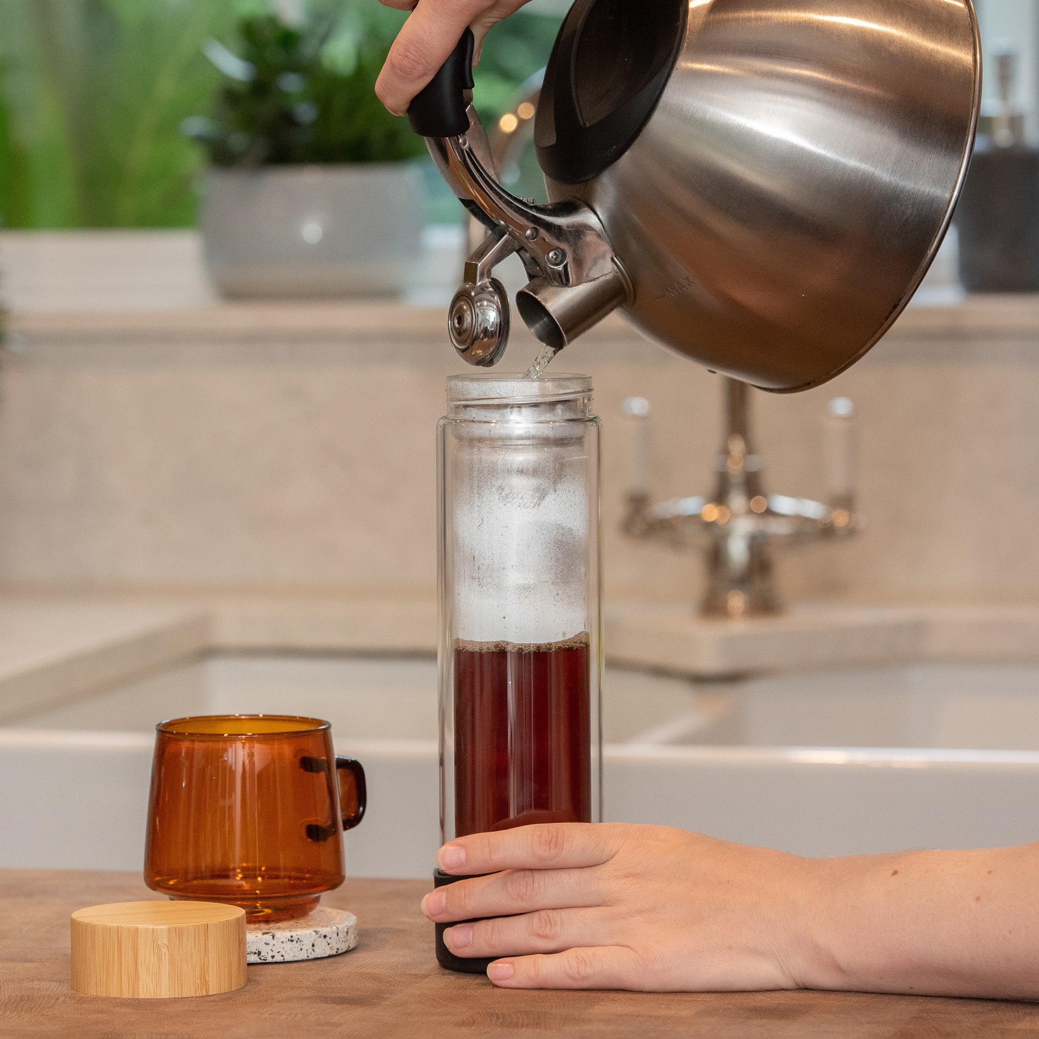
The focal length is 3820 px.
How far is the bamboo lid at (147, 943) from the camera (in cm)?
146.7
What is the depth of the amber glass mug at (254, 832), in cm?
153.1
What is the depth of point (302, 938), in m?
1.52
